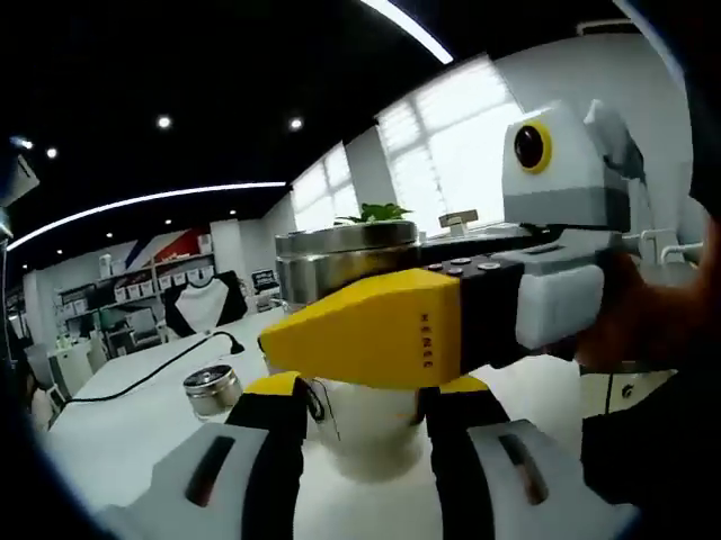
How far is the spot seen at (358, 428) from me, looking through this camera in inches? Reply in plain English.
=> The spot seen at (358, 428) appears at a camera distance of 3.1 inches.
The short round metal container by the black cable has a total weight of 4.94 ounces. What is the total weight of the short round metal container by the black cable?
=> 4.94 ounces
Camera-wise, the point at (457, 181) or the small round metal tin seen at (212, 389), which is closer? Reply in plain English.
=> Measured from the camera, the closer of the point at (457, 181) and the small round metal tin seen at (212, 389) is the small round metal tin seen at (212, 389).
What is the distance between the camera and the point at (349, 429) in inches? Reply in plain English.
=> The point at (349, 429) has a depth from the camera of 3.1 inches.
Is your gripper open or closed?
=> Your gripper is open, with a gap between its two jaws.
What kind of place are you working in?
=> You are in an indoor room with a dark ceiling, bright strip lights and a long white table.
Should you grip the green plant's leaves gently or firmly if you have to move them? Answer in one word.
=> Gently
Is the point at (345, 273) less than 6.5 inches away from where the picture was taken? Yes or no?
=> yes
